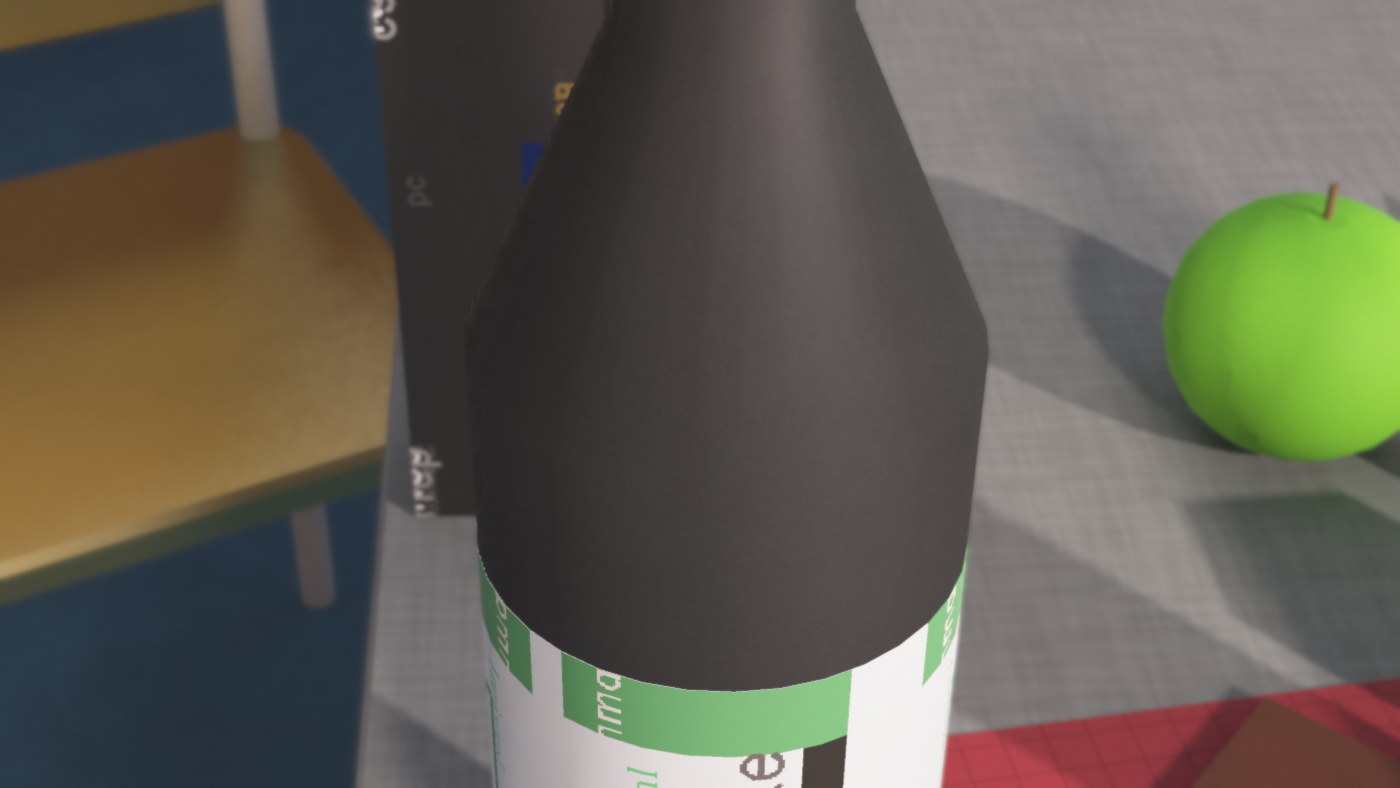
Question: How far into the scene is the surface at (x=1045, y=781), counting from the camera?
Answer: The camera is separated from the surface at (x=1045, y=781) by 49.1 cm.

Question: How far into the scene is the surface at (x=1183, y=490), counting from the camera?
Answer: The camera is separated from the surface at (x=1183, y=490) by 57.8 cm.

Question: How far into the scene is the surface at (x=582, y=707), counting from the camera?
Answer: The camera is separated from the surface at (x=582, y=707) by 31.1 cm.

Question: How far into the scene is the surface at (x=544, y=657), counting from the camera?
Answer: The camera is separated from the surface at (x=544, y=657) by 31.1 cm.

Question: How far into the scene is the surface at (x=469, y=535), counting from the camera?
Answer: The camera is separated from the surface at (x=469, y=535) by 56.0 cm.

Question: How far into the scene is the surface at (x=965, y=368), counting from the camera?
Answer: The camera is separated from the surface at (x=965, y=368) by 29.6 cm.

